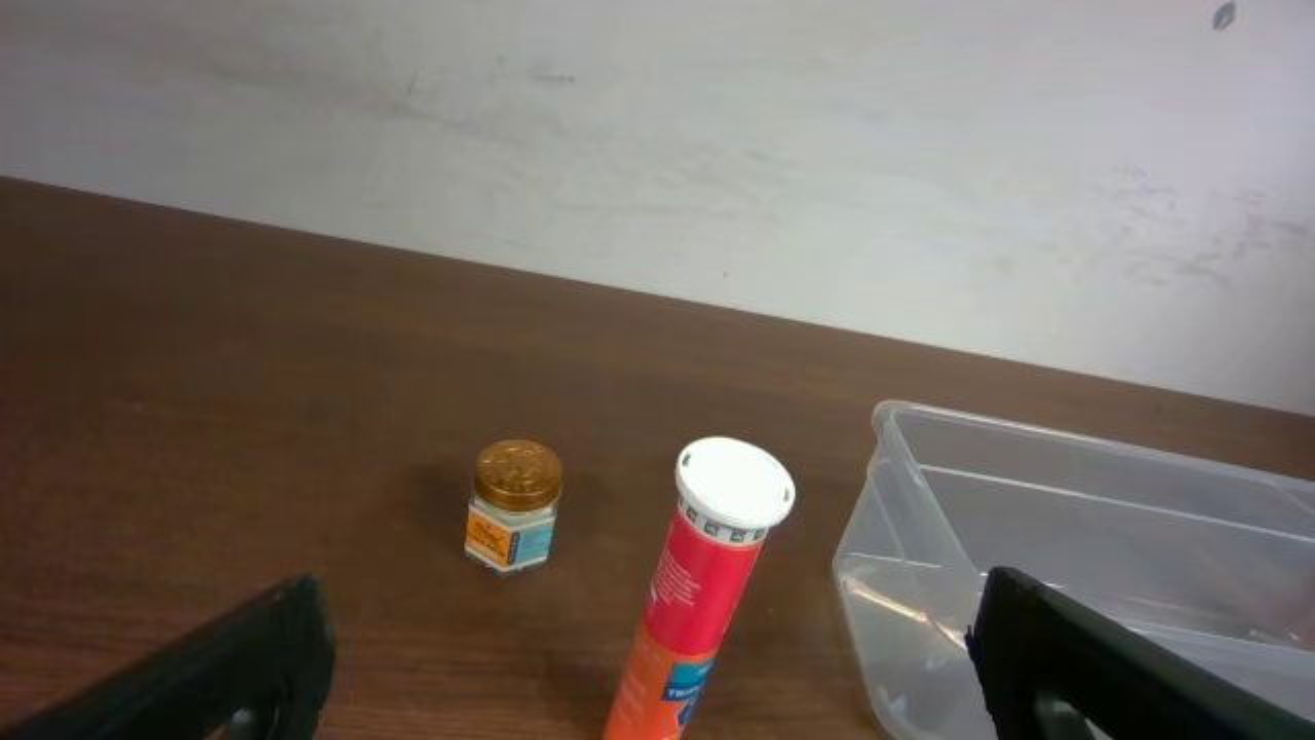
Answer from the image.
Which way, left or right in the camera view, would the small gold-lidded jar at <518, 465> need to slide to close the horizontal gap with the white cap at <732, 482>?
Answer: Right.
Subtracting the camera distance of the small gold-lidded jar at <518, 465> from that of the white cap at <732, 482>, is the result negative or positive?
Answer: Negative.
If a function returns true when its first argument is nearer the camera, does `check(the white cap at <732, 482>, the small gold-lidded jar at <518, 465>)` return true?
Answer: Yes.
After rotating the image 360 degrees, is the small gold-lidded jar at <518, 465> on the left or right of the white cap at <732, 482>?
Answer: Left.
